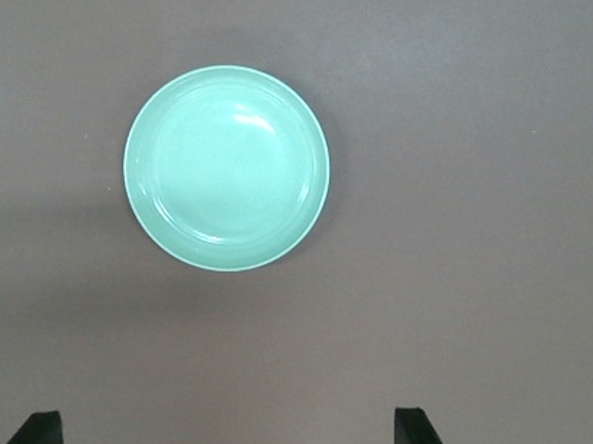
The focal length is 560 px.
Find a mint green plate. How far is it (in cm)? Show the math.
Location: (225, 155)
Edge pixels: (123, 168), (328, 168)
Span in pixels = 328 - 123 = 205 px
Actual span: about 19.8 cm
Depth = focal length * actual span / span in pixels = 560 * 19.8 / 205 = 54.1 cm
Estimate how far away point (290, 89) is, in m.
0.528
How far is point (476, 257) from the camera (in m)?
0.574
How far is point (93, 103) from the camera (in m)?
0.556
